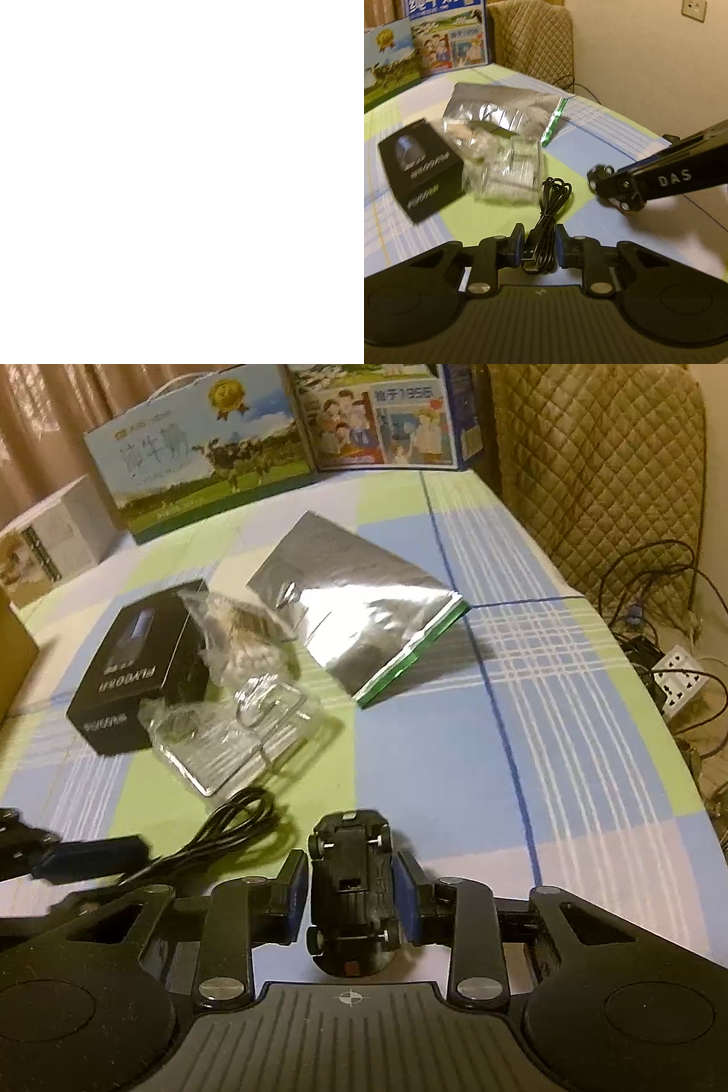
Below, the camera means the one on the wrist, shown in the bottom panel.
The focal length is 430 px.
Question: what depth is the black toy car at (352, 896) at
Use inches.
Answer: ~5 in

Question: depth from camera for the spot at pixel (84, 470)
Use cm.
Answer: ~117 cm

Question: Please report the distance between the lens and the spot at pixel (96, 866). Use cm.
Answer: ~15 cm

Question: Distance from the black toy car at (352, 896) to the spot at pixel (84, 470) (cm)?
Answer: ~178 cm

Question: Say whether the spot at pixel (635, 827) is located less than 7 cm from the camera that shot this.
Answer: No

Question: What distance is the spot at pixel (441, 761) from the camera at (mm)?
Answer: ~209 mm

